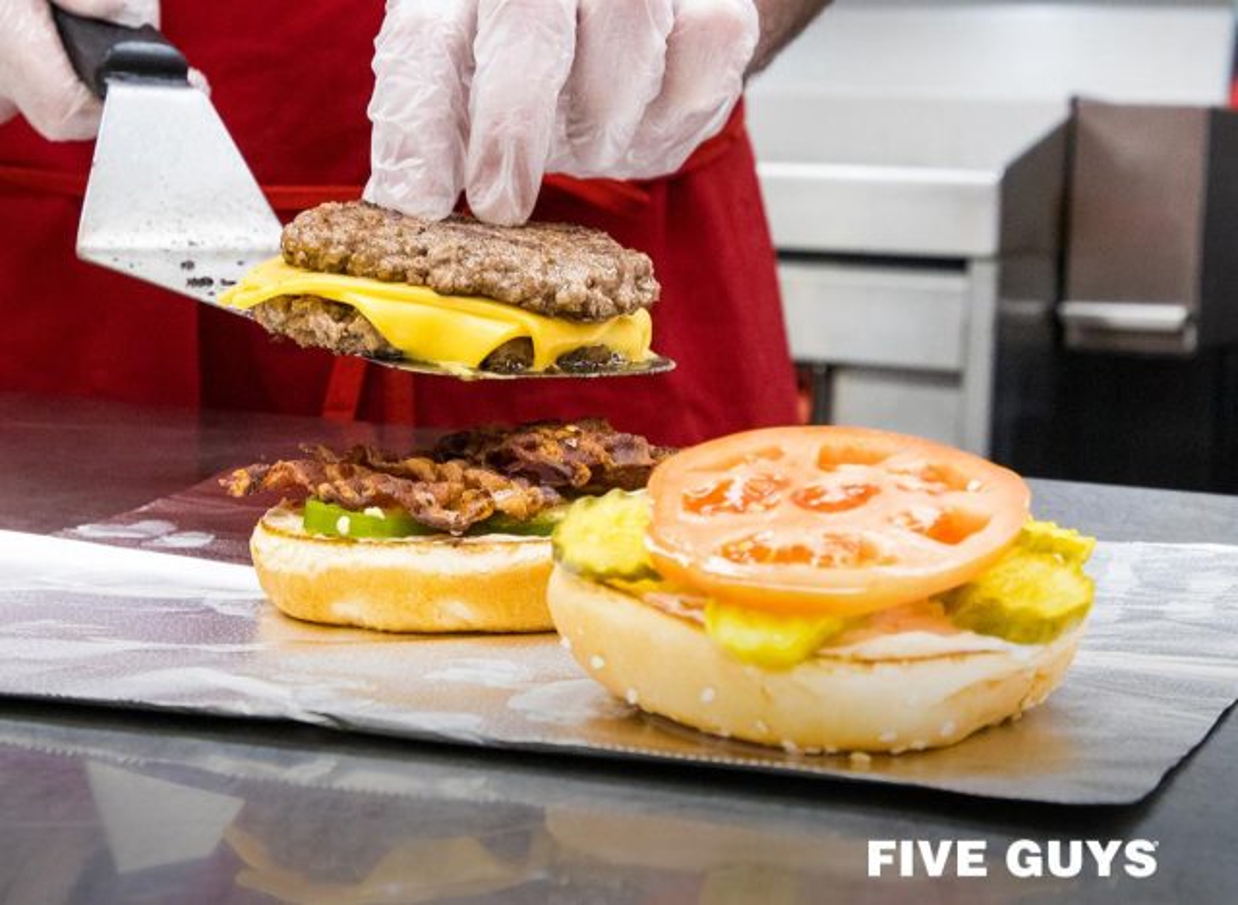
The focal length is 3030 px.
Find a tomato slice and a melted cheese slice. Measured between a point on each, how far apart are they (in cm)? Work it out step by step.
Tomato slice: at (830, 517), depth ≈ 61.5 cm
Melted cheese slice: at (443, 320), depth ≈ 73.8 cm
Offset in the image plane ≈ 9.7 cm
Depth offset = 73.8 − 61.5 = 12.3 cm
Straight-line distance = √(offset in the image plane² + depth offset²) = √(9.7² + 12.3²) = 15.7 cm
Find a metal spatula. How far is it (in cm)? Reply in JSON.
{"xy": [186, 180], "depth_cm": 84.2}
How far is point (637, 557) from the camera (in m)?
0.63
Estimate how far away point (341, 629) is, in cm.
73.7
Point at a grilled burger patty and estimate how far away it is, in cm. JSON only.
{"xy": [476, 260], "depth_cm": 73.7}
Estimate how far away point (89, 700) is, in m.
0.64
